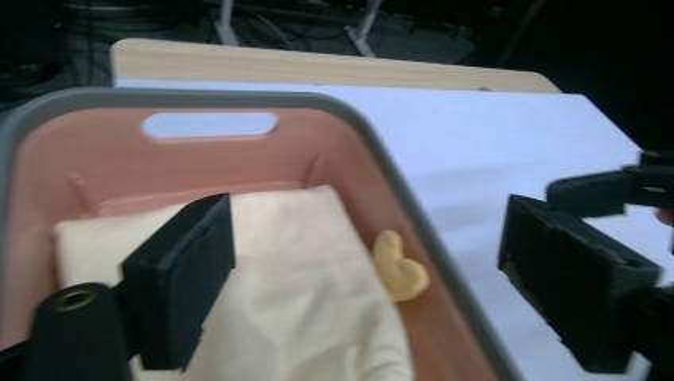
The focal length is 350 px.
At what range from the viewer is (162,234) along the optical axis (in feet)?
0.23

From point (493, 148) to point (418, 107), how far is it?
112 mm

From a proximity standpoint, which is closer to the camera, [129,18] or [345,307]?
[345,307]

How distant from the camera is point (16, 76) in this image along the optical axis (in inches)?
41.01

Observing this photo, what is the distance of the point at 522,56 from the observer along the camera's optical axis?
4.907ft

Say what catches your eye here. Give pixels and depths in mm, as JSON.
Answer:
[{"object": "slot handle", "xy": [210, 124], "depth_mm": 313}]

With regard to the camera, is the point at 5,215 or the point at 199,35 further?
the point at 199,35

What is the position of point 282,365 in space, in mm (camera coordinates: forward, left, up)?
(168, 27, -86)

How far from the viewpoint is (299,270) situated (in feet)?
0.69

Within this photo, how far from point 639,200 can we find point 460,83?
444 mm

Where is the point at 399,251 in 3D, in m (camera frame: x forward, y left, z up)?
(0.208, -0.038, -0.037)

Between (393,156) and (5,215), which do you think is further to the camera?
(393,156)

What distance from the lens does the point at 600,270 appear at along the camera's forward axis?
6.5 centimetres

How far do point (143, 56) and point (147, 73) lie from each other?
0.099 feet

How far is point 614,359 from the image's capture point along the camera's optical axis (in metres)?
0.07

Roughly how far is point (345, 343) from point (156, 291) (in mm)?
134

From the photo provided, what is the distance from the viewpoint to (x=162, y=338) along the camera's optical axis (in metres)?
0.06

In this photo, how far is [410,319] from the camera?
21.0 centimetres
